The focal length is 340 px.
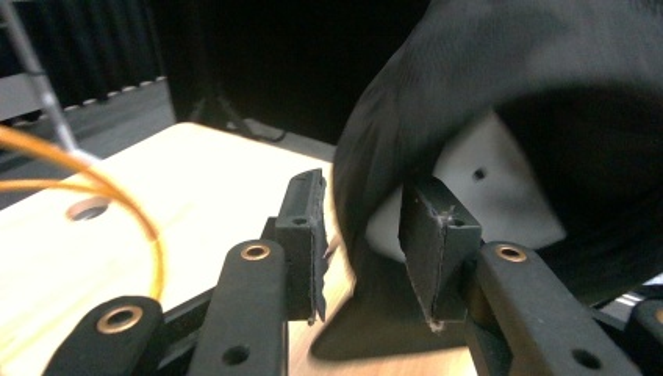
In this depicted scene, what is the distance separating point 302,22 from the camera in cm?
130.8

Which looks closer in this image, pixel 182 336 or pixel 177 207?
pixel 182 336

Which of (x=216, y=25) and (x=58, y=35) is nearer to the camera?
(x=216, y=25)

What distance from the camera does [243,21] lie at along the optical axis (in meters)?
1.401

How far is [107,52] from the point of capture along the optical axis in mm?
2064

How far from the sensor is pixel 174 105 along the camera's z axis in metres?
1.491

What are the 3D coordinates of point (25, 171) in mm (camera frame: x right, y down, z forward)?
(-1391, -77, 1531)

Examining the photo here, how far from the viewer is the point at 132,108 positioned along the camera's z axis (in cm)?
212.8

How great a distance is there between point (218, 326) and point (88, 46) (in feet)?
8.273

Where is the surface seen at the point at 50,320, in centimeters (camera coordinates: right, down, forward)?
(-25.5, 12.0, 30.6)

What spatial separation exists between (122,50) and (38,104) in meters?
0.854

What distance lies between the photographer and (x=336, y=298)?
13.43 inches

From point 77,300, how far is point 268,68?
4.374ft

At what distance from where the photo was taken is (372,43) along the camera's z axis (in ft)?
4.057

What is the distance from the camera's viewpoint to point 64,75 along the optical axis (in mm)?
1944

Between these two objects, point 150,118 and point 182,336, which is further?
point 150,118

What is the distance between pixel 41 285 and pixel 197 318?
38.4 cm

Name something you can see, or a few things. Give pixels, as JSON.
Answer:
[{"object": "bag", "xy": [507, 71]}]
